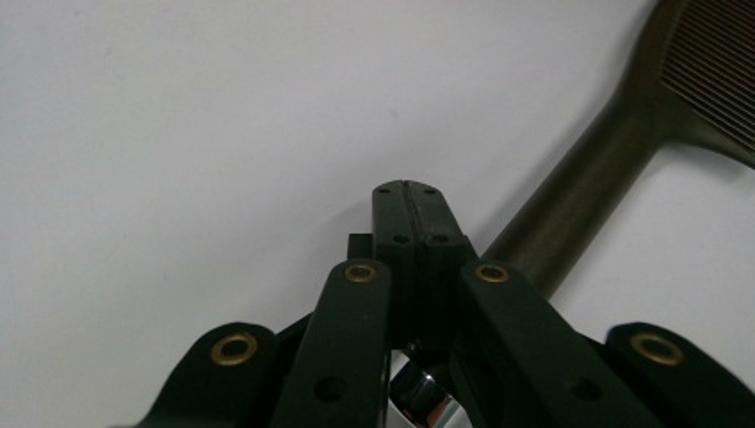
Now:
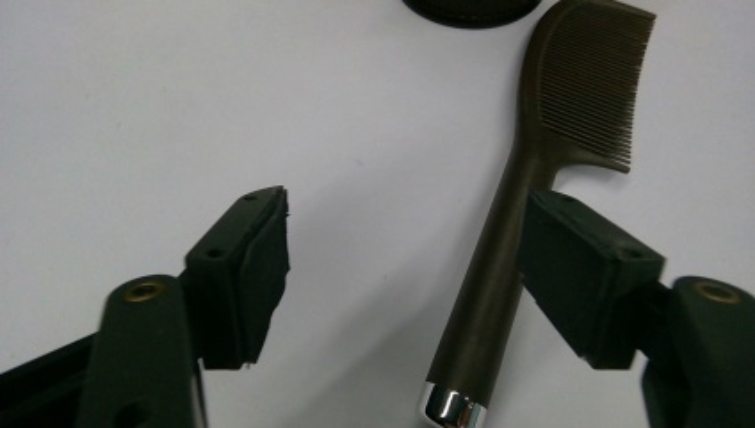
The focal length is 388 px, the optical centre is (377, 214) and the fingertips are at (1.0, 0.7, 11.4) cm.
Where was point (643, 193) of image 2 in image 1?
out of view
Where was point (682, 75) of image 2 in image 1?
out of view
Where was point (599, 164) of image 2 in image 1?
[727, 153]
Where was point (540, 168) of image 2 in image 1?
[639, 133]
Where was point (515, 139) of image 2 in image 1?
[617, 91]
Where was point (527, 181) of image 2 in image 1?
[616, 144]
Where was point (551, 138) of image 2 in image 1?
[667, 101]
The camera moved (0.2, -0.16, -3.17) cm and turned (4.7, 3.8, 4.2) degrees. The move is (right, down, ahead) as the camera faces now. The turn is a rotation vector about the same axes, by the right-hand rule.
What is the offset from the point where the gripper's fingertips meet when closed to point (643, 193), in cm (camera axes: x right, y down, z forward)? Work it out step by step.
Same point in image 1: out of view, so can't triangulate
Estimated depth ≈ 15.3 cm
Right of the camera = (x - centre x) × depth / focal length = (643 - 377) × 15.3 / 388 = 10.5 cm
Down from the camera = (y - centre y) × depth / focal length = (193 - 214) × 15.3 / 388 = -0.8 cm
From the fingertips = (right, down, depth) - fingertips = (10.5, -0.8, 15.3) - (1.0, 0.7, 11.4) = (9.5, -1.5, 3.9) cm
If I closed now, would that point be between the fingertips? no
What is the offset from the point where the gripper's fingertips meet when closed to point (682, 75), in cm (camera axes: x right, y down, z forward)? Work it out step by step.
Same point in image 1: out of view, so can't triangulate
Estimated depth ≈ 17.8 cm
Right of the camera ≈ 14.2 cm
Down from the camera ≈ -6.4 cm
From the fingertips = (right, down, depth) - fingertips = (14.2, -6.4, 17.8) - (1.0, 0.7, 11.4) = (13.2, -7.1, 6.4) cm
If I closed now, would that point be between the fingertips? no
